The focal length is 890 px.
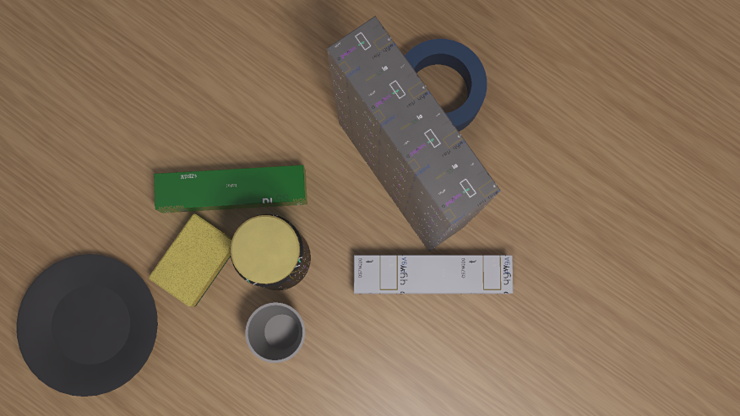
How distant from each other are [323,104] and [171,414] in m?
0.433

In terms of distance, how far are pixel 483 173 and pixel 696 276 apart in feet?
1.477

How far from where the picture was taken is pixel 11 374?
1099mm

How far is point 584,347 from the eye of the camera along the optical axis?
3.613 ft

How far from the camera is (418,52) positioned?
1.099 m

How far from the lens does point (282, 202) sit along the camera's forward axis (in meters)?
1.087

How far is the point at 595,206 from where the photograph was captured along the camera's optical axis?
1.123 m

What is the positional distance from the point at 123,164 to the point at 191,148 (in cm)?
8.8

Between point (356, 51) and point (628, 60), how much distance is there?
48.0 centimetres

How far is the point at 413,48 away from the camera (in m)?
1.100

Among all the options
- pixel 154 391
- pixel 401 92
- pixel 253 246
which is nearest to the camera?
pixel 401 92

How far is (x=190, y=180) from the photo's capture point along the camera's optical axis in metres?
1.089

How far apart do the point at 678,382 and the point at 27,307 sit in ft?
2.655

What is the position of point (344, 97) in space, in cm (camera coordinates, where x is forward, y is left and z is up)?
(92.3, 2.7, 11.5)

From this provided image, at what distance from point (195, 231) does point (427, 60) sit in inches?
14.12

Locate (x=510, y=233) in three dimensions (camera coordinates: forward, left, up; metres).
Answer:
(1.119, -0.178, -0.032)

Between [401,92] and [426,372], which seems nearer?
[401,92]

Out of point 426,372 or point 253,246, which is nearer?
point 253,246

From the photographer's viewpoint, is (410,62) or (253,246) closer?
(253,246)

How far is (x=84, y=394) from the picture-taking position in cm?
107.7

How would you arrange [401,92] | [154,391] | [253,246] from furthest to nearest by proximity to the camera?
[154,391] → [253,246] → [401,92]

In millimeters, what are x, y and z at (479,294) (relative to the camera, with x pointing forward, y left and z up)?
(1109, -137, -108)

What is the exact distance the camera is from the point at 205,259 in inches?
42.59
